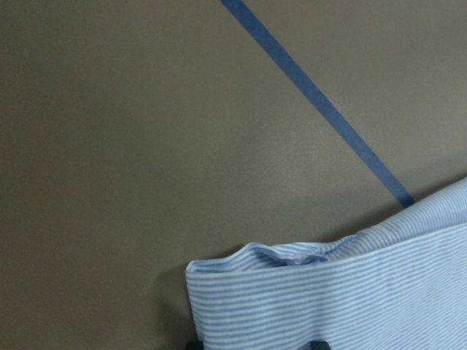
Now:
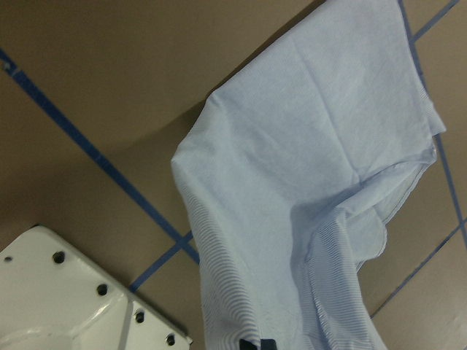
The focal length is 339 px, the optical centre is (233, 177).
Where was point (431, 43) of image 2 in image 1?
out of view
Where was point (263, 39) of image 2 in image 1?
out of view
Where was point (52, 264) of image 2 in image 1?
out of view
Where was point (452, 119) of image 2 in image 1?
out of view
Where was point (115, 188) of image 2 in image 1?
out of view
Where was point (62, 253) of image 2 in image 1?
out of view
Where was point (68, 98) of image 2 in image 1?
out of view
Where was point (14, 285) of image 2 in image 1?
out of view
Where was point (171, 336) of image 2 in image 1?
out of view
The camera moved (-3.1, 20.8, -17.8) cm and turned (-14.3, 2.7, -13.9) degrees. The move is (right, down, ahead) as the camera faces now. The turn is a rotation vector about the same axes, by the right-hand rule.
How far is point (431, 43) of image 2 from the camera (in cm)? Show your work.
In image 1: out of view, so can't triangulate
Estimated depth ~ 48.5 cm
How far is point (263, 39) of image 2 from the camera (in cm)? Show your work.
In image 1: out of view, so can't triangulate
Estimated depth ~ 36.4 cm
